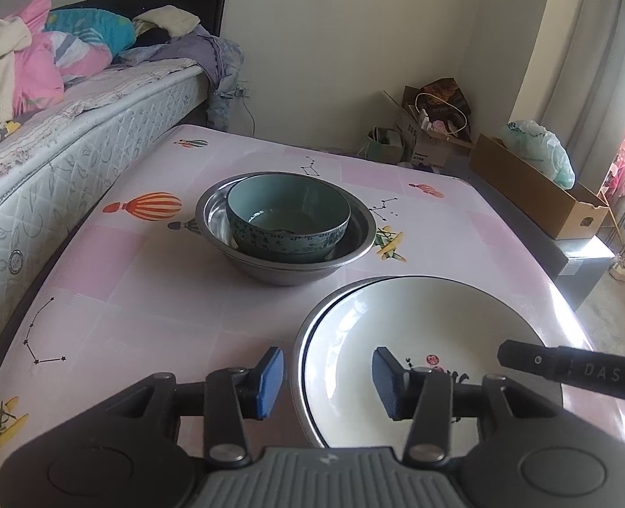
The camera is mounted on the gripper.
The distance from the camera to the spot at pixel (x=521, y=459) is 4.8 cm.
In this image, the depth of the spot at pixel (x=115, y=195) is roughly 36.5 cm.
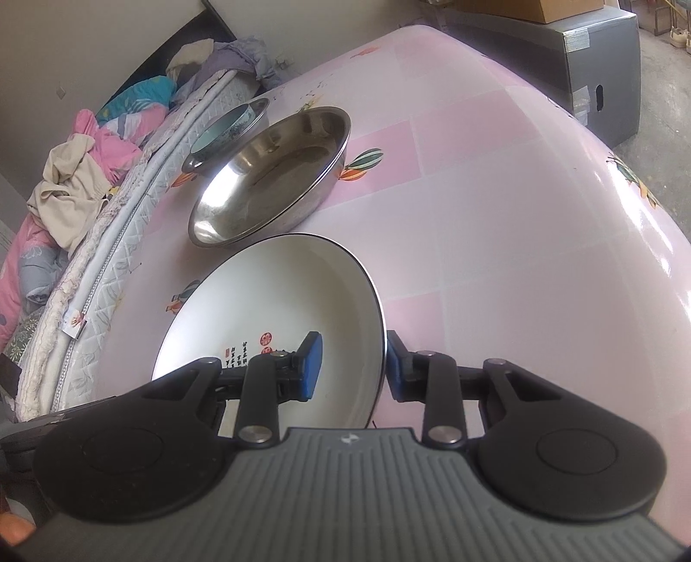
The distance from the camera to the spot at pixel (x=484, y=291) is 16.3 cm.
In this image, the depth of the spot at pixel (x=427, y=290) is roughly 18.2 cm.
